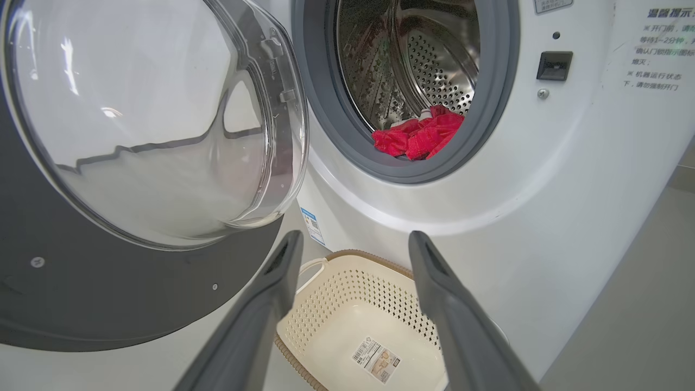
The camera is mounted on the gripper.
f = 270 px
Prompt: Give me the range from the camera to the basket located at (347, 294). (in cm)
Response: 54.9 cm

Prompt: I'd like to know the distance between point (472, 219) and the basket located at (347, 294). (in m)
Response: 0.327 m

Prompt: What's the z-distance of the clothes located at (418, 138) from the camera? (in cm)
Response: 40.1 cm

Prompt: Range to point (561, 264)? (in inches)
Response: 10.0 in

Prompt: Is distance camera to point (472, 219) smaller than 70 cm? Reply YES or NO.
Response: YES

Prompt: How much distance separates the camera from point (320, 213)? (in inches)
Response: 23.8 in

